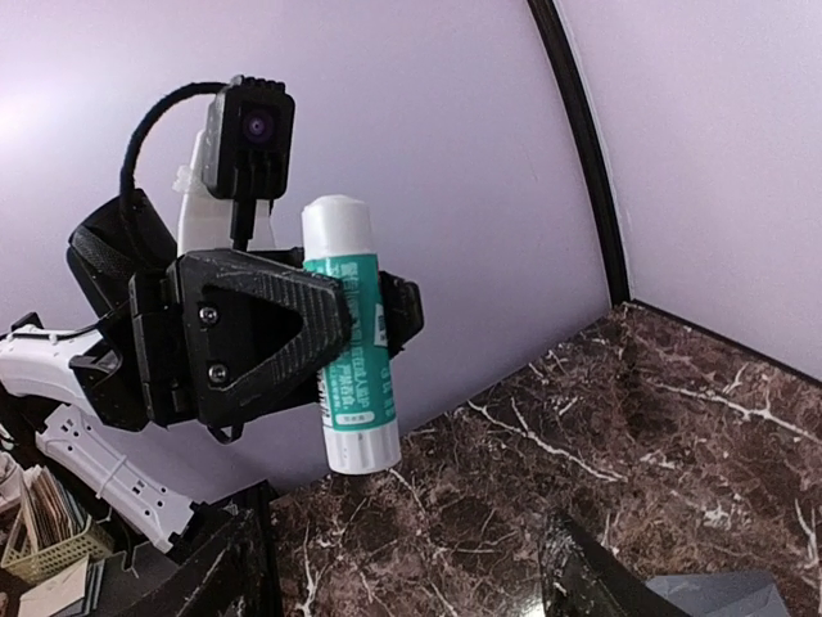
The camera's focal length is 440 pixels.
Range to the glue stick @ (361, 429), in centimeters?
The camera is 12.6cm from the glue stick @ (361, 429).

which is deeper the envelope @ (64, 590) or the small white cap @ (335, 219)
the envelope

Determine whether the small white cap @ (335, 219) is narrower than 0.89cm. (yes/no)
No

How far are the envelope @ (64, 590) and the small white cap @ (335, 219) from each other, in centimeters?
Around 83.7cm, point to point.

